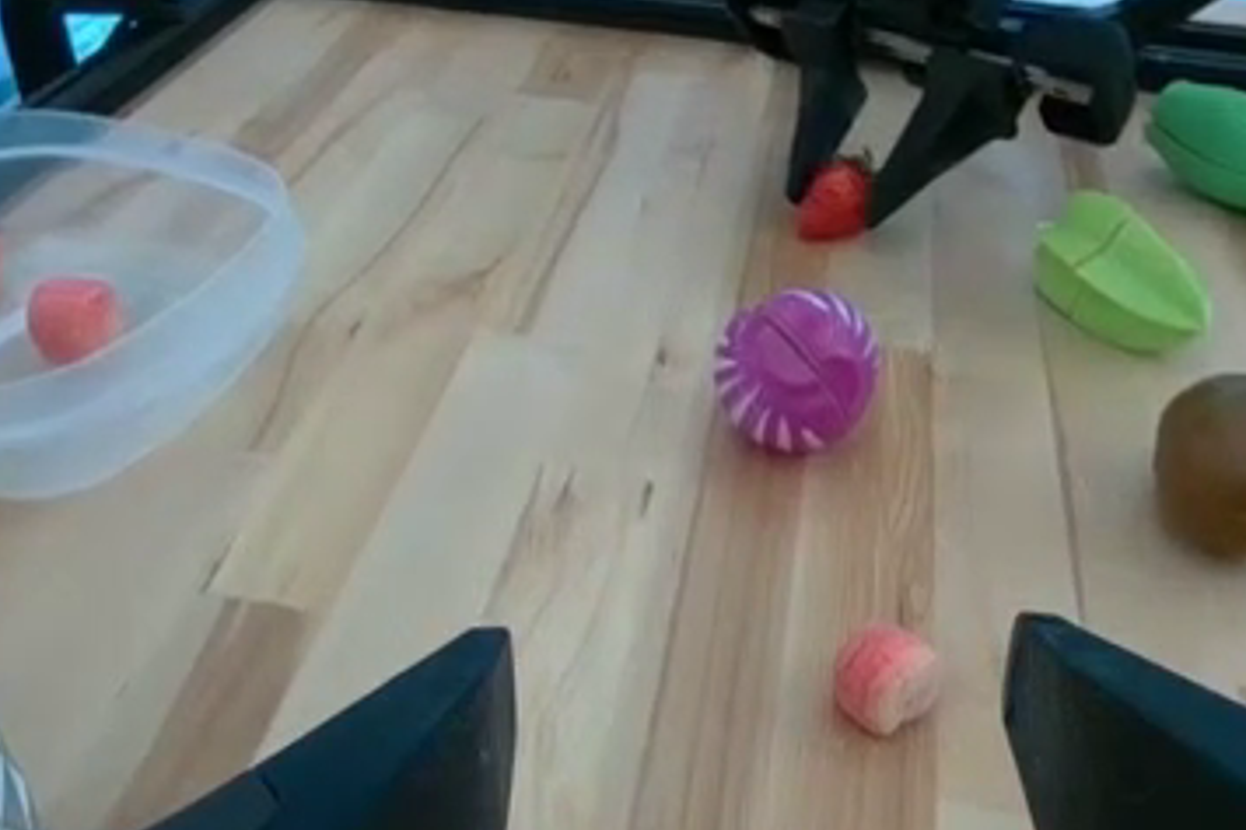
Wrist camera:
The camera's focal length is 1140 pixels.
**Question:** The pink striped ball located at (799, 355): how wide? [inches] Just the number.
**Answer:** 2.1

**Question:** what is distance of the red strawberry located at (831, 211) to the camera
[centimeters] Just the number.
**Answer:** 49.3

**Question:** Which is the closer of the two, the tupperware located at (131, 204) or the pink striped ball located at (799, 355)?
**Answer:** pink striped ball

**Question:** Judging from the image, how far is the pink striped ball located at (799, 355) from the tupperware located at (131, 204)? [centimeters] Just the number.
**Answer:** 27.8

